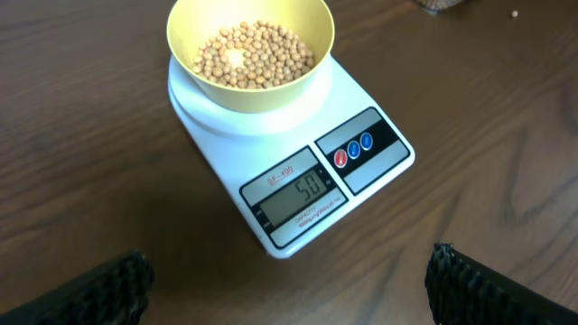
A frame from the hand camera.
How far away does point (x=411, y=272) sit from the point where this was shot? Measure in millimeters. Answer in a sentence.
The camera is separated from point (x=411, y=272) by 226 mm.
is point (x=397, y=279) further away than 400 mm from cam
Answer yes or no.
No.
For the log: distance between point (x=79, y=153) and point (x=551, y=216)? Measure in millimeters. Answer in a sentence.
The distance of point (x=79, y=153) from point (x=551, y=216) is about 412 mm.
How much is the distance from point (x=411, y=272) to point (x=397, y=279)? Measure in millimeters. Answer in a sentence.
As the crow flies, point (x=411, y=272) to point (x=397, y=279) is 13 mm.
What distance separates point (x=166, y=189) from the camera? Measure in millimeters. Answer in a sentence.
The distance from the camera to point (x=166, y=189) is 238 mm.
